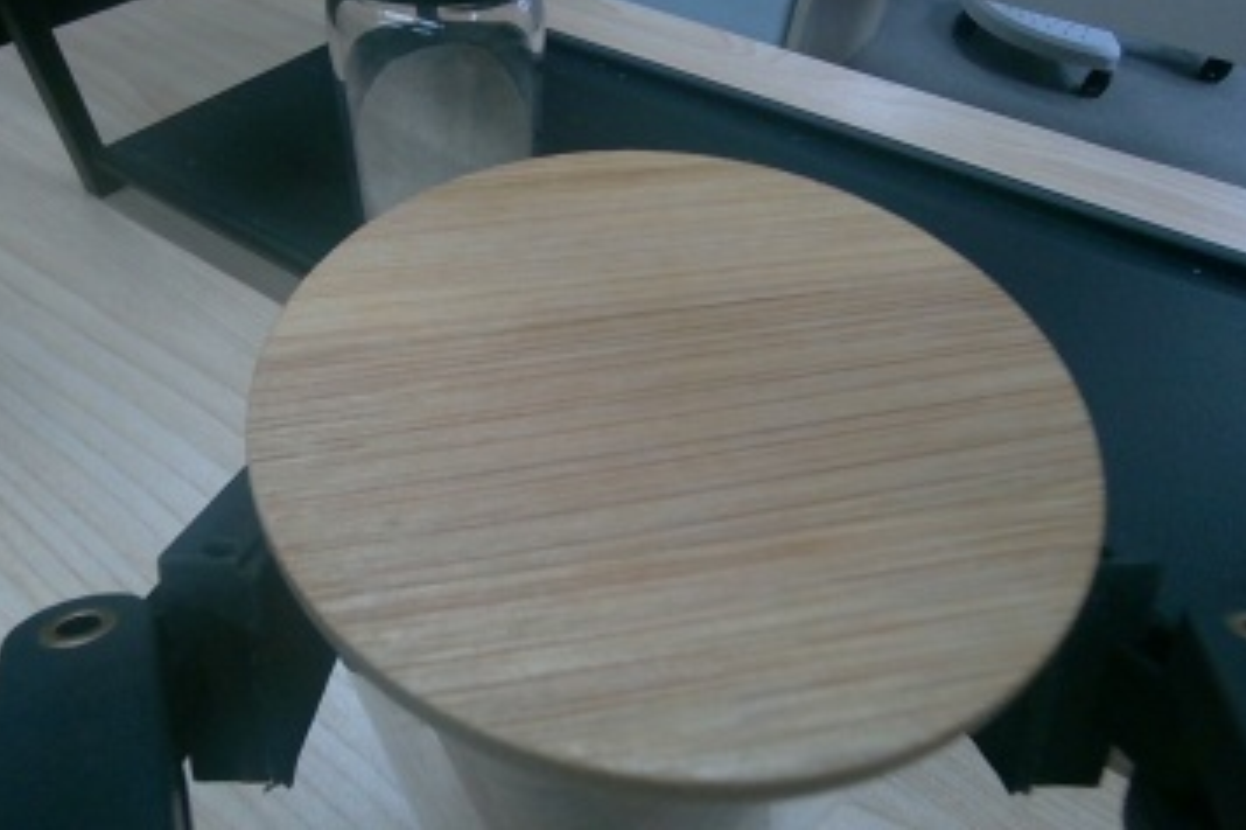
[request] Any idea how wide the round wooden lid is? Use m. Roughly is fine. Number only.
[reply] 0.08
